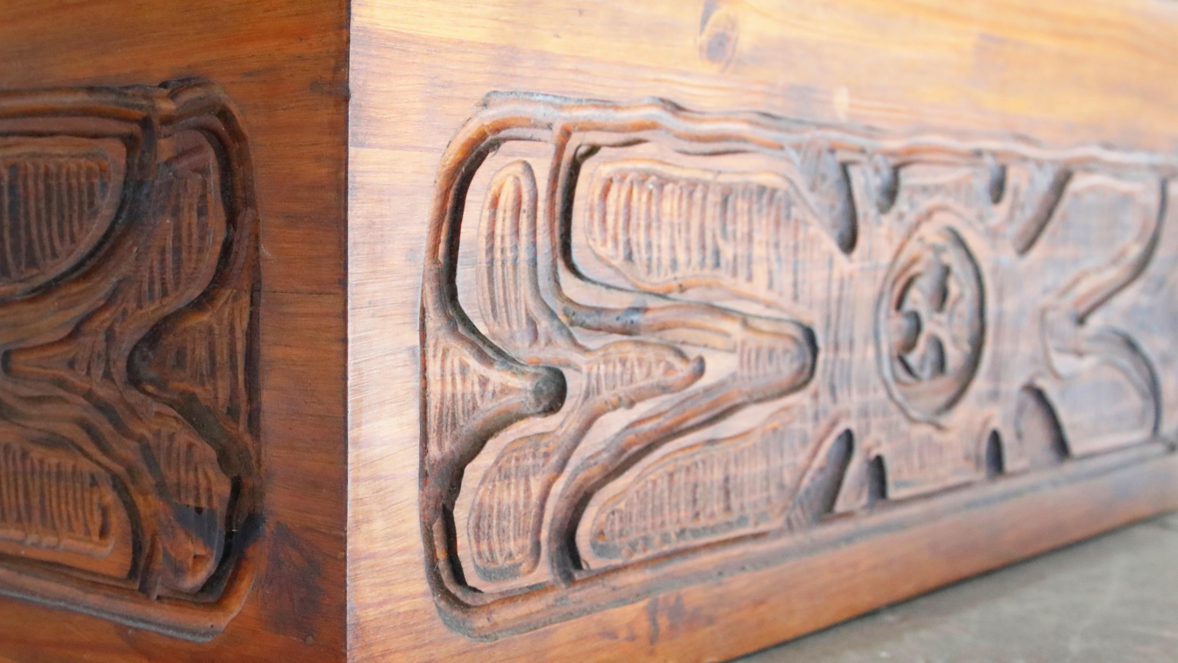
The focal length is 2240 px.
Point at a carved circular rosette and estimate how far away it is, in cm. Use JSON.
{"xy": [931, 321], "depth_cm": 87.4}
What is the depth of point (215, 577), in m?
0.709
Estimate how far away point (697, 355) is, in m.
0.776
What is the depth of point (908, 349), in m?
0.865
